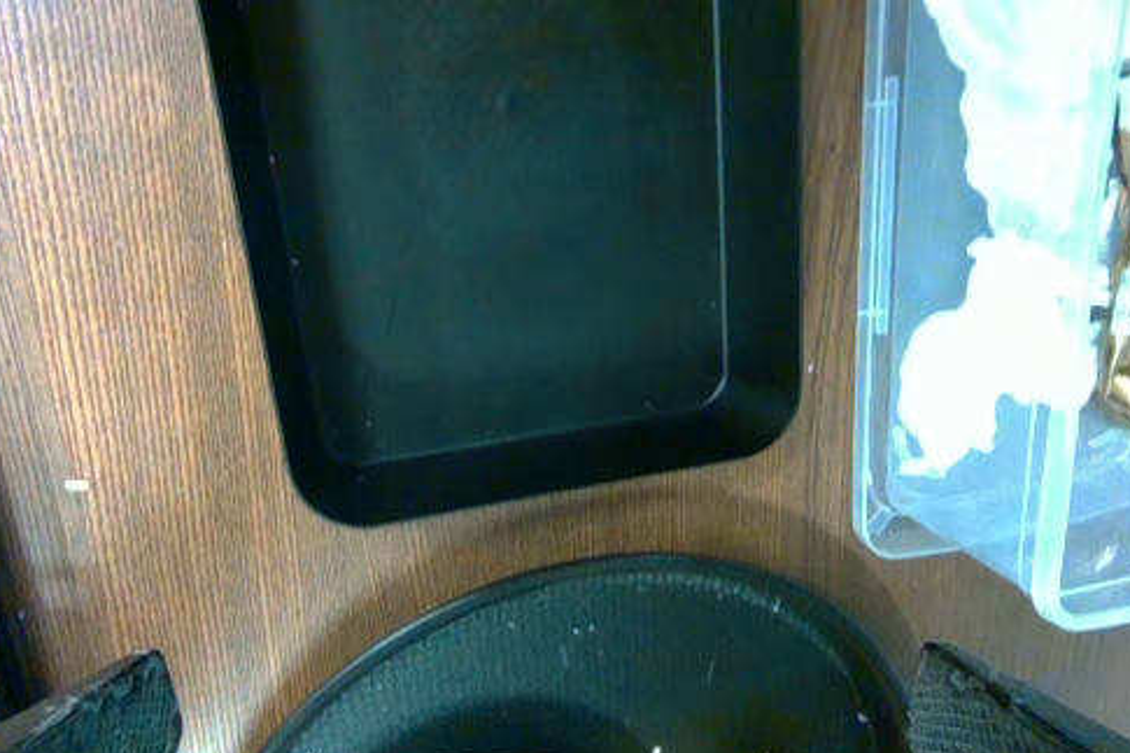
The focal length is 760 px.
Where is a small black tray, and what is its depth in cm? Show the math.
Location: (518, 166)
Endpoints: (250, 262), (797, 262)
Size in the image = 797 - 250 = 547 px
True size ≈ 20.1 cm
Distance = focal length * true size / size in the image = 760 * 20.1 / 547 = 27.9 cm
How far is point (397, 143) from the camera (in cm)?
26.7
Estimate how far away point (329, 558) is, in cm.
29.9
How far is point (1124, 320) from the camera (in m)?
0.33
